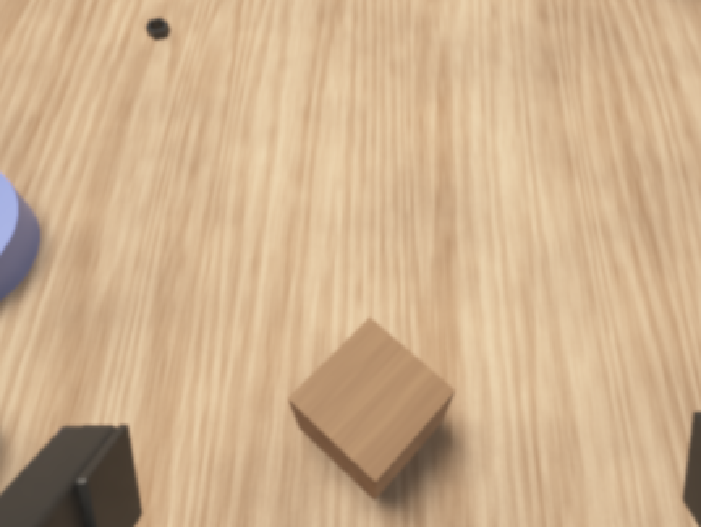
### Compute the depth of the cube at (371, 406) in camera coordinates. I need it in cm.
~20 centimeters.

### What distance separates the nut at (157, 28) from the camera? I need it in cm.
~33 centimeters.

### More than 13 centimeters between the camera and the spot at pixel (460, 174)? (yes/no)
Yes.

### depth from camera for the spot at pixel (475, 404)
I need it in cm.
~23 centimeters.

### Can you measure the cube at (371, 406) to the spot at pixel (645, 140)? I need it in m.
~0.19 meters.

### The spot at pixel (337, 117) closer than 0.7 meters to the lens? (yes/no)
Yes.

